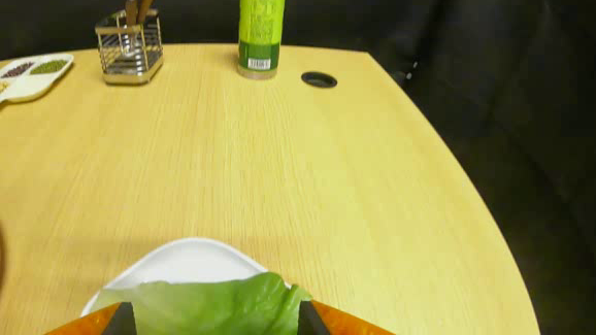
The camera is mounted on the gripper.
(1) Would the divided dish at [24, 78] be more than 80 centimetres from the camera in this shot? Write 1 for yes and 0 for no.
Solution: 0
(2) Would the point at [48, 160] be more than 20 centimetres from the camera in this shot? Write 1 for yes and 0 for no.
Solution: 1
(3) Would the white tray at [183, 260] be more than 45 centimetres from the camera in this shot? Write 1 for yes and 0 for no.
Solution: 0
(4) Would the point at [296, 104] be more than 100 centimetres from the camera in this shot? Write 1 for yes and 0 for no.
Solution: 0
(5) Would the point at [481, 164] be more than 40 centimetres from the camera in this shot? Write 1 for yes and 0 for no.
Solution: 1
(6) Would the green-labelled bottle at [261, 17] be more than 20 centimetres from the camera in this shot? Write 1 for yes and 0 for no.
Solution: 1
